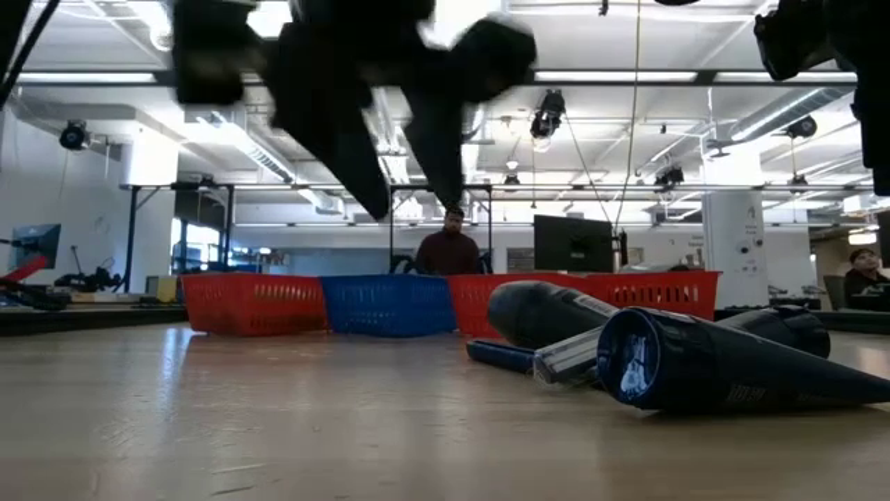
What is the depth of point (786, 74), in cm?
34.8
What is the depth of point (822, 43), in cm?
31.5
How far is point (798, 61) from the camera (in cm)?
33.4
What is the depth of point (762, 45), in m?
0.326
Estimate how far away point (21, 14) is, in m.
0.375
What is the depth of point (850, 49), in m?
0.257
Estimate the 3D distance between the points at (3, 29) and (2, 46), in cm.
1.3
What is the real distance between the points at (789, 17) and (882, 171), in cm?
12.6
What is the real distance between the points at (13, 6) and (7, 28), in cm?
1.8
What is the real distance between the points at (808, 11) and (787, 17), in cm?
1.1
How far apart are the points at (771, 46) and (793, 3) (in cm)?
2.9
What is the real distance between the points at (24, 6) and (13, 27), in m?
0.020
